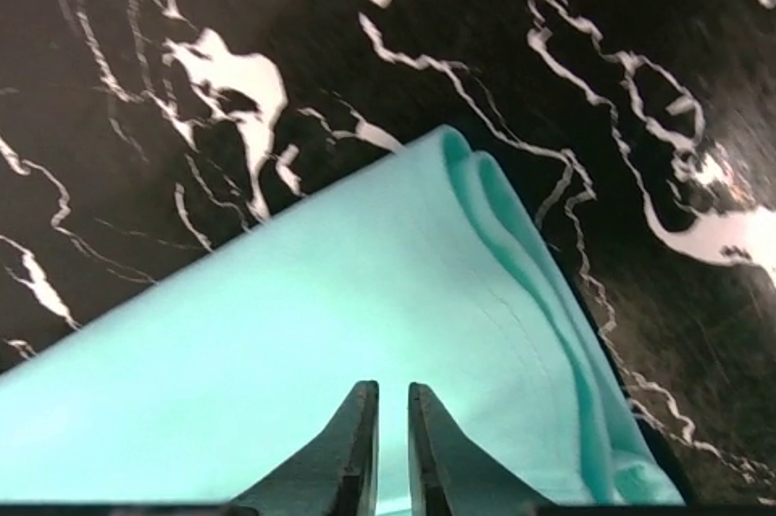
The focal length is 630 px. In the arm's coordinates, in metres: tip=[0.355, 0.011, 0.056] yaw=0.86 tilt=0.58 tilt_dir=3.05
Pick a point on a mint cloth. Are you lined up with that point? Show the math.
Mint cloth: pixel (412, 273)
Going straight down, the gripper lands at: (449, 323)
Error right in the image ≈ -0.011 m
Error up in the image ≈ 0.016 m
Image right, in the arm's axes = (cos(yaw), sin(yaw)) = (cos(0.86), sin(0.86)) = (0.652, 0.758)
Image up, in the arm's axes = (-sin(yaw), cos(yaw)) = (-0.758, 0.652)
Move = error right × image right + error up × image up = -0.011 × (0.652, 0.758) + 0.016 × (-0.758, 0.652) = (-0.019, 0.002) m
Goal = tip + move = (0.355, 0.011) + (-0.019, 0.002) = (0.336, 0.013) m
Length of the move = √((-0.019)² + 0.002²) = 0.019 m
Lined up (within 0.02 m)? 0.019 < 0.02, so yes
